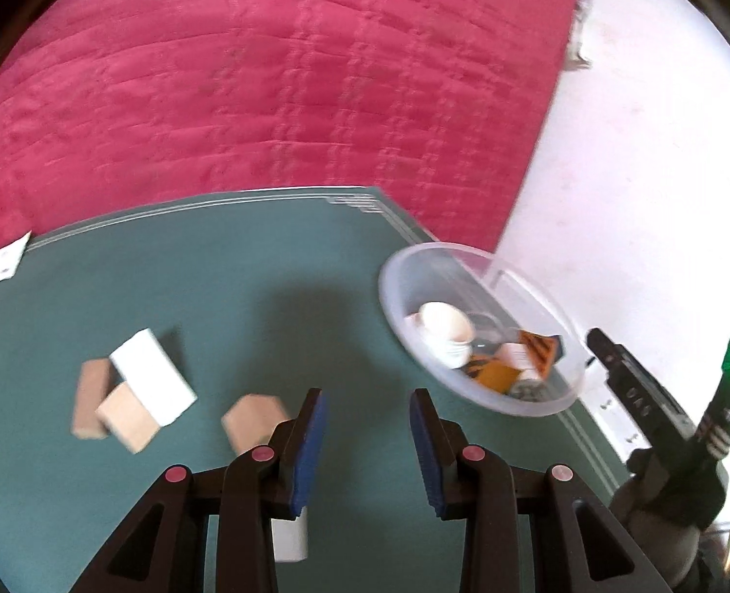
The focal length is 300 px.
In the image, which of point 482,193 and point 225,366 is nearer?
point 225,366

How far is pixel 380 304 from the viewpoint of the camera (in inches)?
11.44

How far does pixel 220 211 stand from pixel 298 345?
25.4 cm

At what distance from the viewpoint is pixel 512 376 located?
0.207 m

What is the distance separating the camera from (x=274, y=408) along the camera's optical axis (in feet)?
0.579

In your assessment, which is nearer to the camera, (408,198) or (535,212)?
(408,198)

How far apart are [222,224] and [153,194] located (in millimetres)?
160

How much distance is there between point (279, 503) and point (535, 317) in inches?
13.53

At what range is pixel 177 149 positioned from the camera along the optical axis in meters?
0.343

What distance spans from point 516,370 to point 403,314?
9.9 cm

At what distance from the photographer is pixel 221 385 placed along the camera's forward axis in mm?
189

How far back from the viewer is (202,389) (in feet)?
0.598

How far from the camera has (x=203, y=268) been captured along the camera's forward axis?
0.278 m

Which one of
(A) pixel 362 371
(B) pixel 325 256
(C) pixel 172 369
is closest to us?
(C) pixel 172 369

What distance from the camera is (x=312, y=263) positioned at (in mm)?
319

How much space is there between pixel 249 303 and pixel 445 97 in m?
0.520

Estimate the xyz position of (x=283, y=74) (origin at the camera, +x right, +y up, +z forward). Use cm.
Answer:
(-12.1, 33.2, 34.6)

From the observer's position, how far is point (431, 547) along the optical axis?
0.130 metres

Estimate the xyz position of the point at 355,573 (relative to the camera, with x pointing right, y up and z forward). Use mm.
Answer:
(-6, -151, 113)

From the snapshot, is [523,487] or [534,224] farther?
[534,224]

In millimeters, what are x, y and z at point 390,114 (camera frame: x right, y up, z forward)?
(44, 326, 464)

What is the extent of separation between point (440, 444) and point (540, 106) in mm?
849

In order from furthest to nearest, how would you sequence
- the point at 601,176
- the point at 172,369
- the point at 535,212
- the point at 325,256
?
1. the point at 535,212
2. the point at 601,176
3. the point at 325,256
4. the point at 172,369
